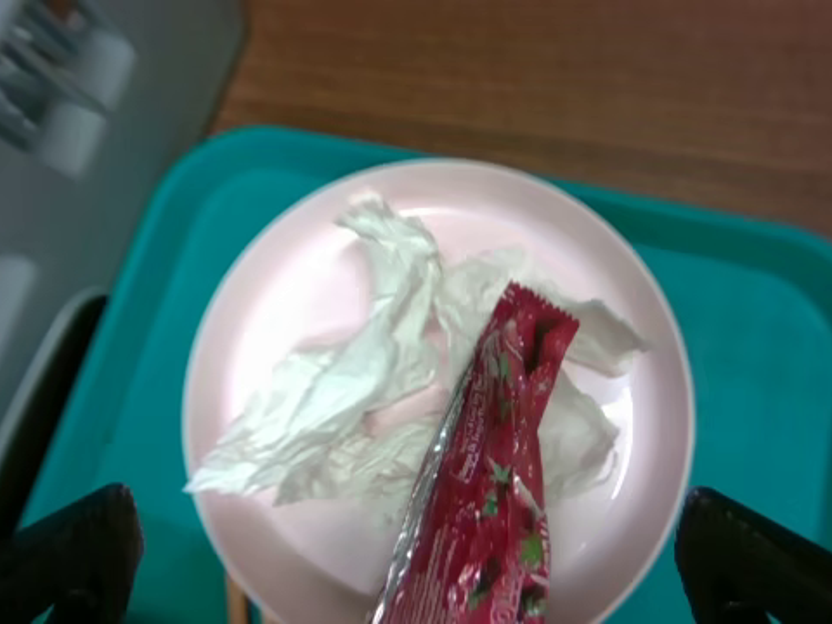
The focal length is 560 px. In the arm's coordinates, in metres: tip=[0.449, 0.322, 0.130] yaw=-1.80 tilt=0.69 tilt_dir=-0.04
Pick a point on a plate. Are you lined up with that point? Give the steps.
Plate: pixel (304, 553)
Where the gripper would land if lowered vertically: (444, 489)
Gap right in the picture ≈ -0.056 m
Gap up in the picture ≈ -0.027 m
Picture right, in the arm's axes = (cos(yaw), sin(yaw)) = (cos(-1.80), sin(-1.80)) = (-0.227, -0.974)
Picture up, in the arm's axes = (-sin(yaw), cos(yaw)) = (0.974, -0.227)
Move = gap right × picture right + gap up × picture up = -0.056 × (-0.227, -0.974) + (-0.027) × (0.974, -0.227) = (-0.014, 0.061) m
New position = tip + move = (0.449, 0.322) + (-0.014, 0.061) = (0.435, 0.383) m
Length of the move = √((-0.014)² + 0.061²) = 0.063 m
Lined up (within 0.02 m)? 0.063 ≥ 0.02, so no
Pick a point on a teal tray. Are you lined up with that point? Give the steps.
Teal tray: pixel (798, 344)
Where the gripper would land if lowered vertically: (444, 489)
Gap right in the picture ≈ 0.129 m
Gap up in the picture ≈ 0.052 m
Picture right, in the arm's axes = (cos(yaw), sin(yaw)) = (cos(-1.80), sin(-1.80)) = (-0.227, -0.974)
Picture up, in the arm's axes = (-sin(yaw), cos(yaw)) = (0.974, -0.227)
Move = gap right × picture right + gap up × picture up = 0.129 × (-0.227, -0.974) + 0.052 × (0.974, -0.227) = (0.021, -0.137) m
New position = tip + move = (0.449, 0.322) + (0.021, -0.137) = (0.470, 0.185) m
Length of the move = √(0.021² + (-0.137)²) = 0.139 m
Lined up (within 0.02 m)? 0.139 ≥ 0.02, so no
